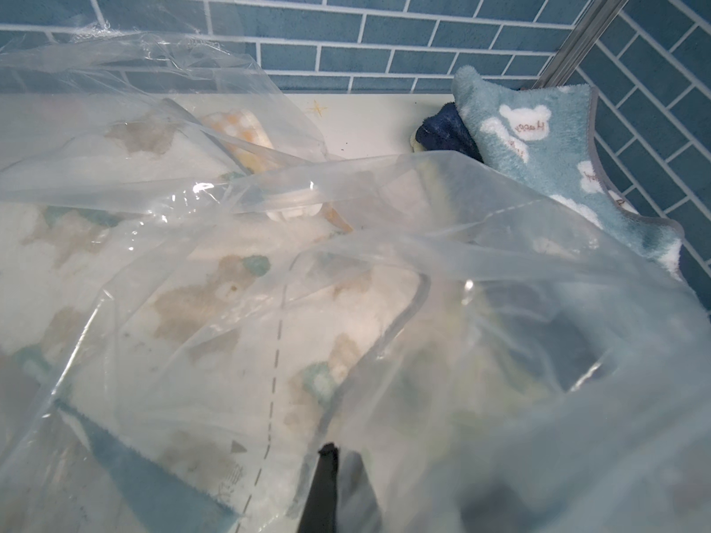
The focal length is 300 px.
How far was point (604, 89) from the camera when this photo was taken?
56.2 centimetres

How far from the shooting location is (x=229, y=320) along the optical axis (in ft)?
0.693

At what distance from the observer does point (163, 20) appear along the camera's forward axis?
35.5 centimetres

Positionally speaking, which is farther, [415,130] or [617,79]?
[617,79]

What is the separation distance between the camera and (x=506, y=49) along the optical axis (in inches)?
21.19

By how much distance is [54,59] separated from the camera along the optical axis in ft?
1.134

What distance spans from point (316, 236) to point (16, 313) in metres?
0.206

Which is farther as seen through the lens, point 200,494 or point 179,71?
point 179,71

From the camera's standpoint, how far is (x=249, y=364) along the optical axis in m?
0.204

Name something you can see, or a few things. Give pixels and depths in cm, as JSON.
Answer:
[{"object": "blanket", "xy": [197, 300], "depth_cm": 21.0}]

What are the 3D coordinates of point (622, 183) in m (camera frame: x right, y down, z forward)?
(0.475, -0.139, 0.562)

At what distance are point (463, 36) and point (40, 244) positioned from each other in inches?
23.09

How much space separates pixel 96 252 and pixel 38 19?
0.318 metres

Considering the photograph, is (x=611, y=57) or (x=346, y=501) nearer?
(x=346, y=501)

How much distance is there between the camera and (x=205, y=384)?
19.1 centimetres

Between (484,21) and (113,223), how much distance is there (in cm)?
56.7

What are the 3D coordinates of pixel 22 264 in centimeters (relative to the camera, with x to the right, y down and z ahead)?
(-22.3, -0.1, 18.8)

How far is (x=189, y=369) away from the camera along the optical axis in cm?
19.2
